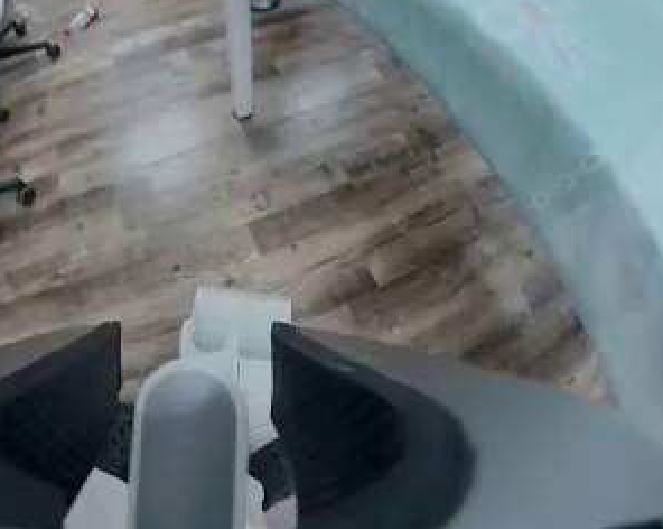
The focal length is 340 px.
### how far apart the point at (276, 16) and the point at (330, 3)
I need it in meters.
The distance is about 0.272 meters.

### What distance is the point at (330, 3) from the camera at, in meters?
Its depth is about 1.246 meters.

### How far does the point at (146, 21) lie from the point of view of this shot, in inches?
It's roughly 40.4 inches from the lens.

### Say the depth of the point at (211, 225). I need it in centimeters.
89.3 centimeters, roughly.

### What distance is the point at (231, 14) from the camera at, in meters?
Depth: 0.623 meters.

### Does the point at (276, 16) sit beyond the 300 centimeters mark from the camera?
No.

